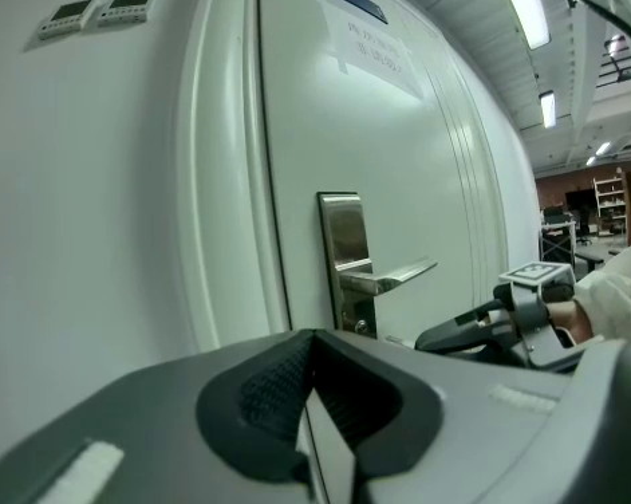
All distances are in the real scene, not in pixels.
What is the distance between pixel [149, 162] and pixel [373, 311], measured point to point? 33.6 centimeters
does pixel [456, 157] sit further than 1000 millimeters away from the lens No
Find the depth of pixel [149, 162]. 15.9 centimeters
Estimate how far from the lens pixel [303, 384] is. 9.8 centimeters
